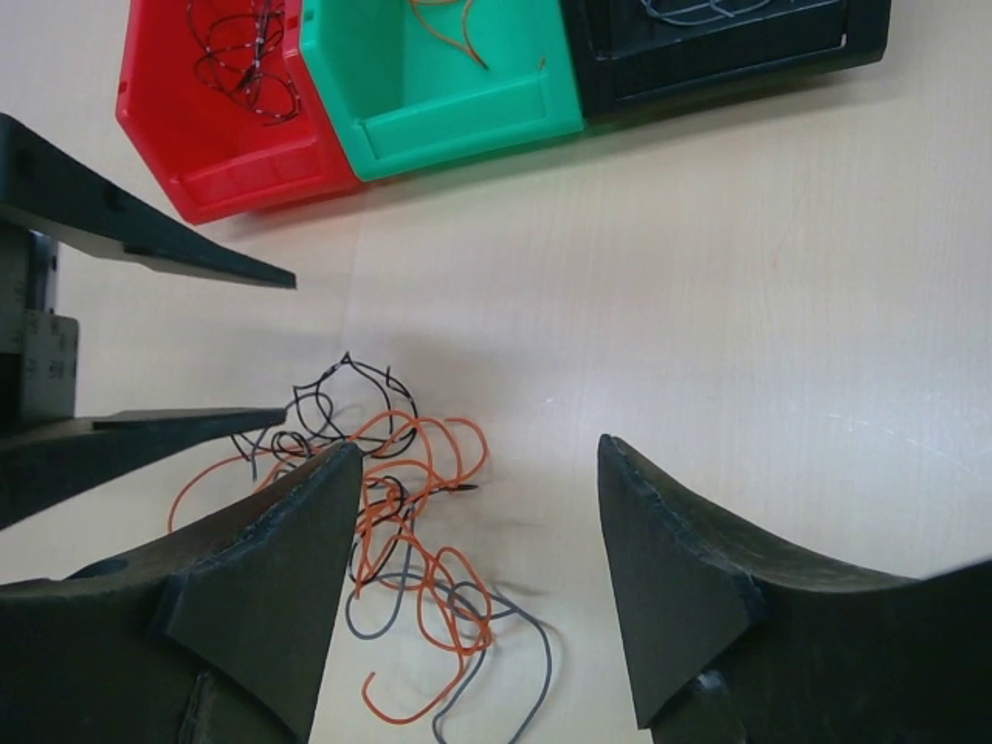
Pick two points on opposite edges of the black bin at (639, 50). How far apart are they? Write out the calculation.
Physical span ≈ 12.2 cm
Opposite edges: (574, 58), (881, 58)
Apparent span = 881 − 574 = 307 px
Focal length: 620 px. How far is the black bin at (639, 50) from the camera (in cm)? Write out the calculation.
Depth = focal length × physical span / apparent span = 620 × 12.2 / 307 = 24.6 cm
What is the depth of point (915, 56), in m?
0.261
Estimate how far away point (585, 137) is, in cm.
31.1
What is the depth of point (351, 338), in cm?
33.7
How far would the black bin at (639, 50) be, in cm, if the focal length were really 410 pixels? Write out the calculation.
Depth = focal length × physical span / apparent span = 410 × 12.2 / 307 = 16.3 cm
